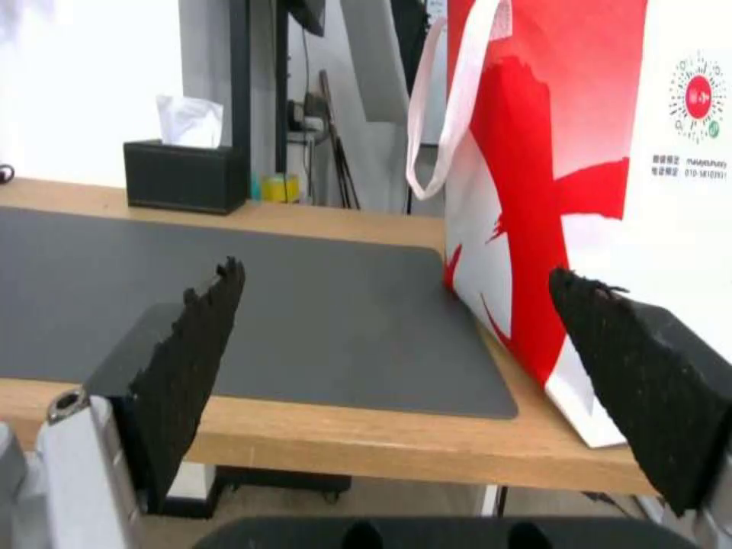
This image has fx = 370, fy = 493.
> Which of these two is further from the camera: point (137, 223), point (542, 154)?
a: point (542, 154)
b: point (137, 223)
b: point (137, 223)
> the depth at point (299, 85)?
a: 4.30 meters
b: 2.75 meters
b: 2.75 meters
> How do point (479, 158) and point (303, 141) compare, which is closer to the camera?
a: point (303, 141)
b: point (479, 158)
b: point (479, 158)
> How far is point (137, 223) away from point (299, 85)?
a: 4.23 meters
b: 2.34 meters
b: 2.34 meters
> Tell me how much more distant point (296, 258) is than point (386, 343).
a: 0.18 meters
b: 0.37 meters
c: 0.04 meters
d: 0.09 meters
a: 0.18 meters
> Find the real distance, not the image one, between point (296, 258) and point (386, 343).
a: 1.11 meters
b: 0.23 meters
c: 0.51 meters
b: 0.23 meters
